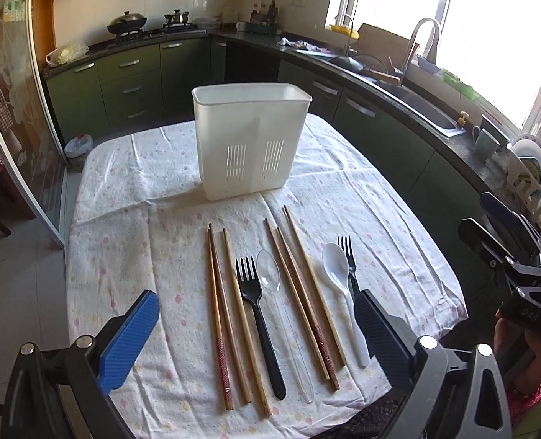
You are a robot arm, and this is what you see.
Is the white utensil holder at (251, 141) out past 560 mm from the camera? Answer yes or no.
no
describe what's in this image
A kitchen table with a patterned white cloth holds chopsticks, forks, spoons and a white plastic container, with robot grippers at the edges and green cabinets behind.
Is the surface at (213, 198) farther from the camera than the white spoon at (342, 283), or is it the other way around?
the surface at (213, 198)
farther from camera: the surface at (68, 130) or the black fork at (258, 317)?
the surface at (68, 130)
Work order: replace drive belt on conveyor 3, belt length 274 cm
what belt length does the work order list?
274 cm
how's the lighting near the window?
very bright, blown out
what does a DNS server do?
It translates domain names into IP addresses.
